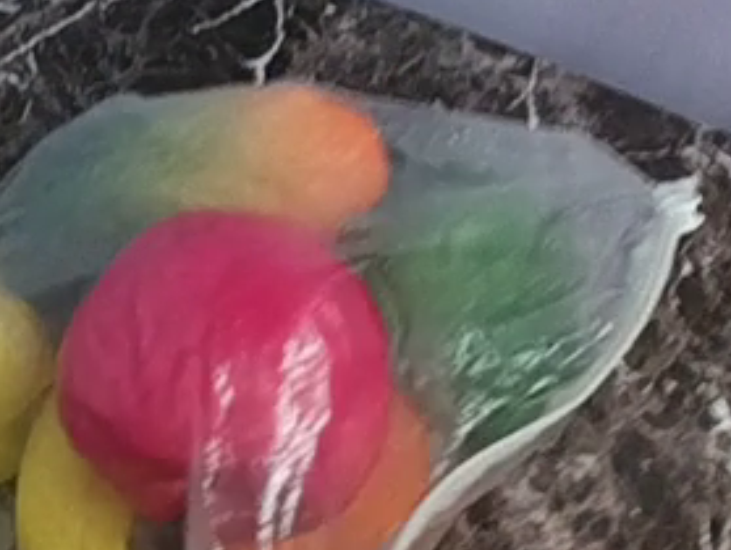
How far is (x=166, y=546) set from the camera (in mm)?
187

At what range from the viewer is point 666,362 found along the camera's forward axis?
1.305 feet

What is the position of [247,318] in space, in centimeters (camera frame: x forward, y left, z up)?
(18.0, 2.4, -0.9)

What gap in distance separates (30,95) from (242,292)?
11.21 inches

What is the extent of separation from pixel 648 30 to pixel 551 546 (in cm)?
42.8

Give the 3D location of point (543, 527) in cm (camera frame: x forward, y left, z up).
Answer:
(32.0, -6.7, -9.3)

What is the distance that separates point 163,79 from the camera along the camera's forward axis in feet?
1.48

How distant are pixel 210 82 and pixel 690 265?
0.27 metres

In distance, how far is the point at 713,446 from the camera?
36.9 cm

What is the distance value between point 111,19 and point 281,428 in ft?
1.22

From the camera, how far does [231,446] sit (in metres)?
0.17

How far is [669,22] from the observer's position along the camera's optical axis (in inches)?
23.88

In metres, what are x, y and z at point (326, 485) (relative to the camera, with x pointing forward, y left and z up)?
(0.182, 0.008, -0.043)

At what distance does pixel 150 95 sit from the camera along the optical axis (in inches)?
17.31

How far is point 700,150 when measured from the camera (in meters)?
0.54

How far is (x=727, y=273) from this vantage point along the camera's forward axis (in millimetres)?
459
